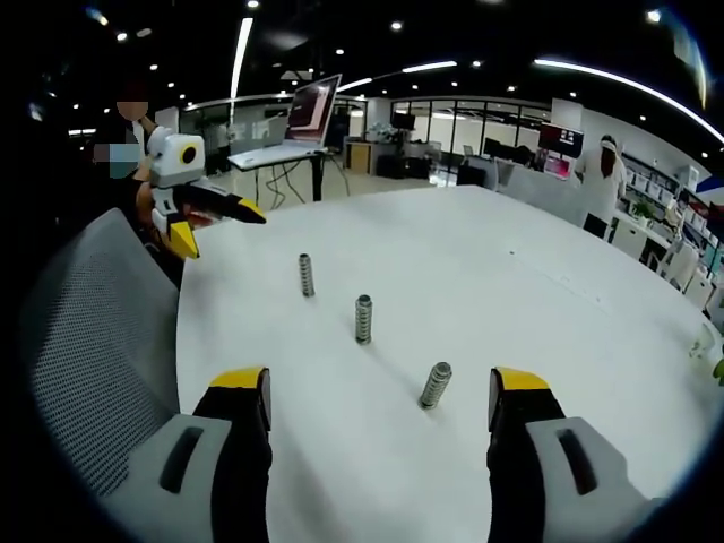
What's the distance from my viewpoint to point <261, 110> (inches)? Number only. 182.6
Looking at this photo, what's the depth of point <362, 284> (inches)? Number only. 13.4
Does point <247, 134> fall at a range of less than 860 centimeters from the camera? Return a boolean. true
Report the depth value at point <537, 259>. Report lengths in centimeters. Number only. 44.3
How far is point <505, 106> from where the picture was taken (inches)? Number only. 148.1
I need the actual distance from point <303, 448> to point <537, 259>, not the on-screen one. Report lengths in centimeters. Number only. 54.5
